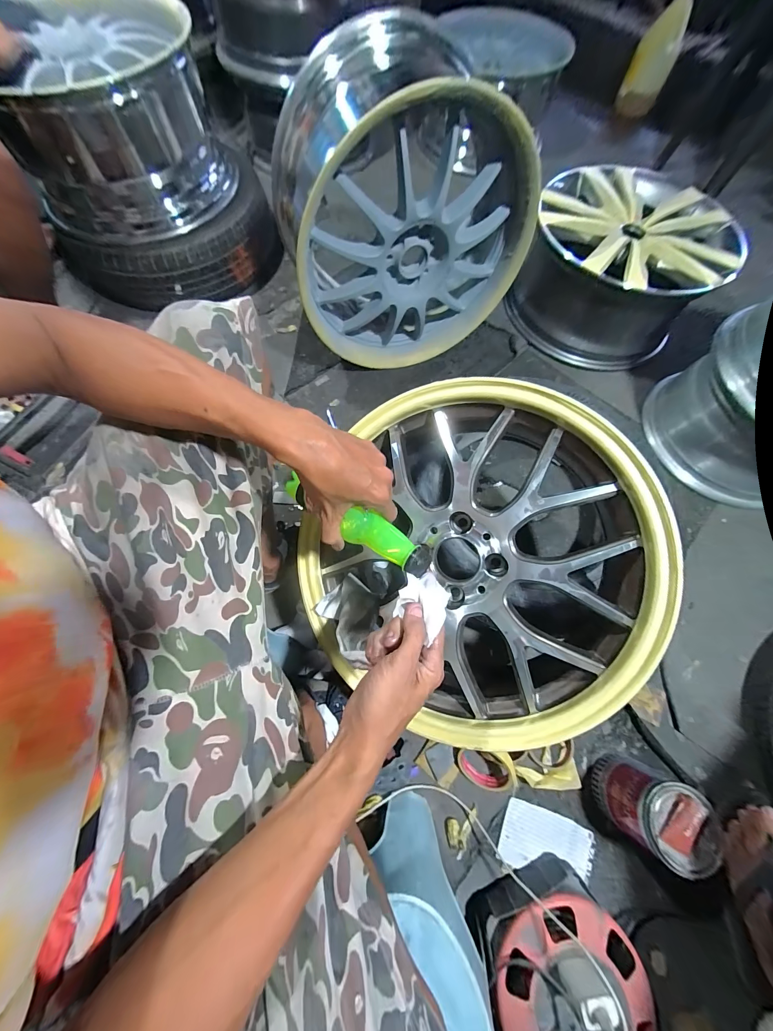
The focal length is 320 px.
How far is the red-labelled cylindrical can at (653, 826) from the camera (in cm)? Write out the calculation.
Endpoints: (591, 764), (722, 865)
True size ≈ 25.3 cm
Size in the image = sqrt((722 - 591)^2 + (865 - 764)^2) = 165 px
Distance = focal length * true size / size in the image = 320 * 25.3 / 165 = 49.1 cm
